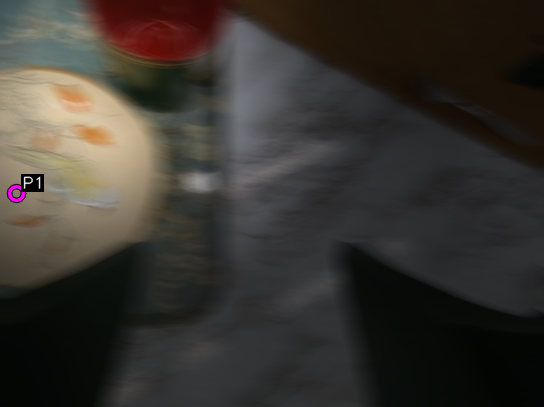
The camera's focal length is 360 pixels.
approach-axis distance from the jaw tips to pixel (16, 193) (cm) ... 13.9
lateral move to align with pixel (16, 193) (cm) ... 21.5 left
